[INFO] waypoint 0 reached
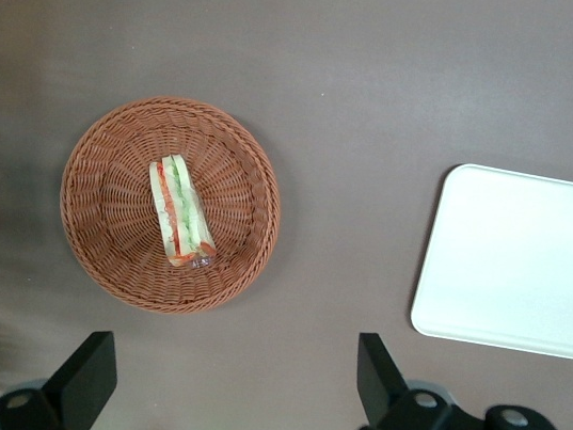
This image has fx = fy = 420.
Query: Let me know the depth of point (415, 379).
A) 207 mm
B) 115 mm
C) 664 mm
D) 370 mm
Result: C
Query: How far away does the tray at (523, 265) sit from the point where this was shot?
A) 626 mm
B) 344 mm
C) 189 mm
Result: A
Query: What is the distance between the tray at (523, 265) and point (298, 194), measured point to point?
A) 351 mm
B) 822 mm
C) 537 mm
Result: A
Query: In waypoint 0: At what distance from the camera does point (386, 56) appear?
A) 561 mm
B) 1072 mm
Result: A
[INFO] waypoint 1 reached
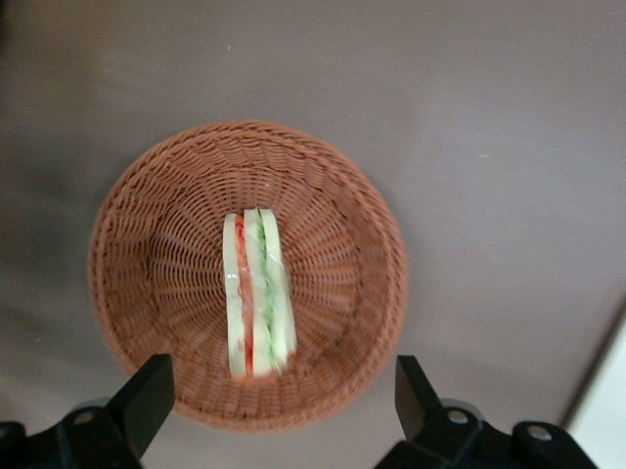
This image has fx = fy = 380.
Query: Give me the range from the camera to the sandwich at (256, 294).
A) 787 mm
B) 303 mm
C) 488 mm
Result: B
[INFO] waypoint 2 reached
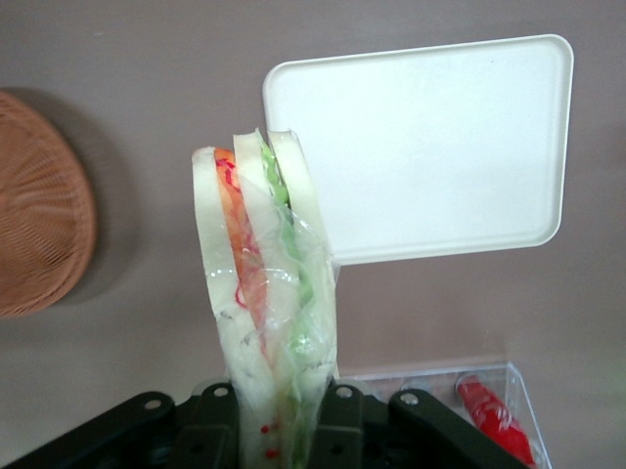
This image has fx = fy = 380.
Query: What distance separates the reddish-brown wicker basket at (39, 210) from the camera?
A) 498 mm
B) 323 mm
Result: A
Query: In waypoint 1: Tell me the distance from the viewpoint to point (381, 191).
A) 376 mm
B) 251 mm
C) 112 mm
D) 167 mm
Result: A
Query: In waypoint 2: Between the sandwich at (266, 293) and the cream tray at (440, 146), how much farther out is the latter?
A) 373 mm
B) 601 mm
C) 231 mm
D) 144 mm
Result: A
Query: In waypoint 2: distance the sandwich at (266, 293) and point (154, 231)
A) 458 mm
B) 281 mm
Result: A
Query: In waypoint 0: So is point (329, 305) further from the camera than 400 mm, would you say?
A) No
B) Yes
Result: B
